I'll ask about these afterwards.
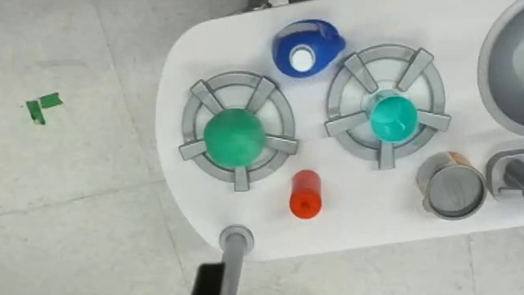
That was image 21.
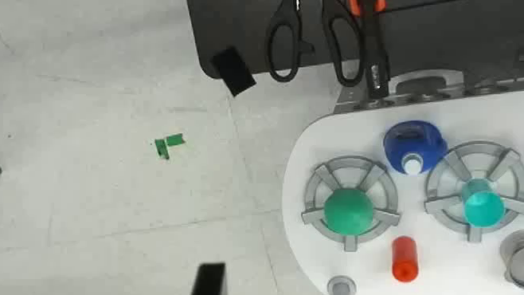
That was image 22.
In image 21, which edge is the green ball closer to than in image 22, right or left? left
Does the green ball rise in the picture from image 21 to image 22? no
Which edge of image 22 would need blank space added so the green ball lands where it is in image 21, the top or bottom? bottom
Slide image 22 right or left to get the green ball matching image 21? left
